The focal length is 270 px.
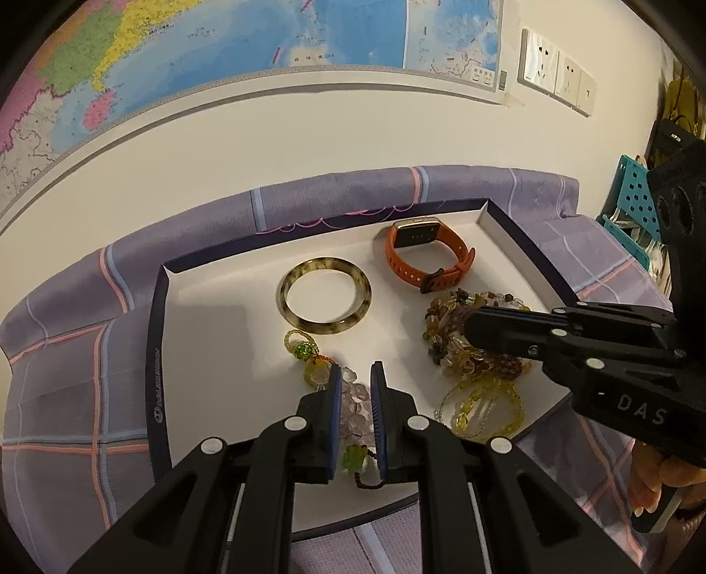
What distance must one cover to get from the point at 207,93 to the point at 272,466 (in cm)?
25.0

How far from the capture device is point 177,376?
5.62 inches

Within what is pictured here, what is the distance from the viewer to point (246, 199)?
22.1 centimetres

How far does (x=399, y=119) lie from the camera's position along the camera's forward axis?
0.740ft

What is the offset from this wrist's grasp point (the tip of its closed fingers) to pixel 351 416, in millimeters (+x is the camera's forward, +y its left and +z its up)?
(-3, 1, -21)

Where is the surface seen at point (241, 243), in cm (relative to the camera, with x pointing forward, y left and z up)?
(18.4, 8.3, 4.5)

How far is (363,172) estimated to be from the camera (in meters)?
0.252

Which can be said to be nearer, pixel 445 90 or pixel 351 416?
pixel 351 416

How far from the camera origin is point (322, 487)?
0.116m

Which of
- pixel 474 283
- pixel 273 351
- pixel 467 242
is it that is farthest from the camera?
pixel 467 242

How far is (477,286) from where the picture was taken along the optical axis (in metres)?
0.200

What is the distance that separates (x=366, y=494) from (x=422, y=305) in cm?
12.8

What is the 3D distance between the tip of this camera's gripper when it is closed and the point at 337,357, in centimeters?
3.2

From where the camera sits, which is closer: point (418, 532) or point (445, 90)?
point (418, 532)

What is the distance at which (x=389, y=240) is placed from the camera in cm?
19.9

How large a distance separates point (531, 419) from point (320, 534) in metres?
0.141

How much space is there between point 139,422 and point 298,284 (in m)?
0.155

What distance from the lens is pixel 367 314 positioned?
0.180 meters

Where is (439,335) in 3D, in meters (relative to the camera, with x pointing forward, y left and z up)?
(0.164, -0.054, -0.020)

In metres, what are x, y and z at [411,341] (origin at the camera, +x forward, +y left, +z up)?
(0.170, -0.037, -0.023)

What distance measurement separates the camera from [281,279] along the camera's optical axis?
193 millimetres

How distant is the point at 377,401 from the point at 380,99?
0.843 ft

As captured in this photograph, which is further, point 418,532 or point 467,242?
point 467,242

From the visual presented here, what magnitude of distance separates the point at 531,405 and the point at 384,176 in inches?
9.57

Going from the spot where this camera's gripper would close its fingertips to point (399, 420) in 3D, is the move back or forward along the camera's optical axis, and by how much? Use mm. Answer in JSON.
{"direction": "back", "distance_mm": 49}

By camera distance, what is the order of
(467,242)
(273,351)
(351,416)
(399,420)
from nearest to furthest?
1. (399,420)
2. (351,416)
3. (273,351)
4. (467,242)

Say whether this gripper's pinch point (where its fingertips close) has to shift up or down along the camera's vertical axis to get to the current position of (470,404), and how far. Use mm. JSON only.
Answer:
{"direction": "down", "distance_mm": 25}
